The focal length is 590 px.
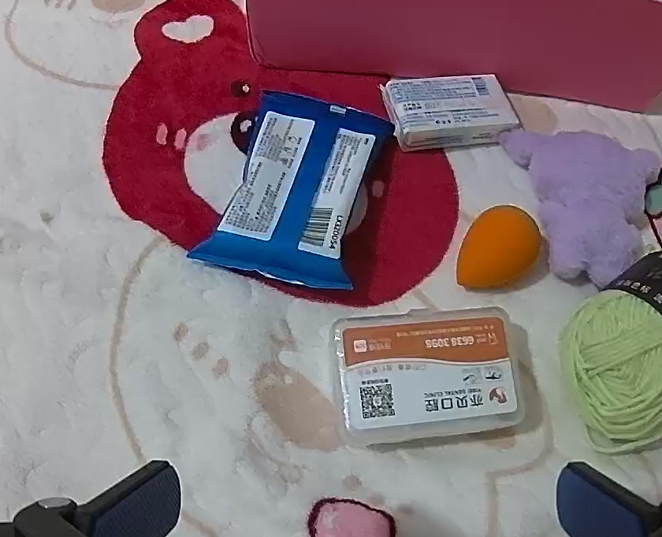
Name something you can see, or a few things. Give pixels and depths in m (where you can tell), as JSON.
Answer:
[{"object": "empty pink box", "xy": [436, 10], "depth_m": 0.321}, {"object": "purple plush toy", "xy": [585, 199], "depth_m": 0.316}, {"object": "clear plastic case", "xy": [433, 374]}, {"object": "blue wipes packet", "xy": [290, 191], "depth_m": 0.317}, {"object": "orange sponge egg", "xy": [496, 248], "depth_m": 0.303}, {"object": "small white carton", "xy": [451, 110], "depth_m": 0.350}]

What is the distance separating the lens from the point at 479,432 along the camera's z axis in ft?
0.921

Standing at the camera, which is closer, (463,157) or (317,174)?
(317,174)

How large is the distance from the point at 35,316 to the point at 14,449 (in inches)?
2.92

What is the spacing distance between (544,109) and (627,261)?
131 mm

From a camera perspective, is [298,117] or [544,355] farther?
[298,117]

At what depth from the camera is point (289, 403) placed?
28.3 centimetres

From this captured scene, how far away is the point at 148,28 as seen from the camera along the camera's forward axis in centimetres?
39.6

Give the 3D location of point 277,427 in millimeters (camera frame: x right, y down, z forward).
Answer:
(-26, 76, 276)

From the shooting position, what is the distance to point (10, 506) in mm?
243

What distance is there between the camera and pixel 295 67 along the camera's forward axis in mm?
378

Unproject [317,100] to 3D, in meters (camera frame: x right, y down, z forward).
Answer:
(-0.009, -0.104, 0.356)

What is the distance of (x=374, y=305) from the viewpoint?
0.315m

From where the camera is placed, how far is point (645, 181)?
0.329 metres

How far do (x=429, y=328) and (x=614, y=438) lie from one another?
0.110m

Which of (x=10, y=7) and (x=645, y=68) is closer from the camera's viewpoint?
(x=645, y=68)

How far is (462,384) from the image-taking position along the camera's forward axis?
0.875 feet

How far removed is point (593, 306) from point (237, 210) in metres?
0.187
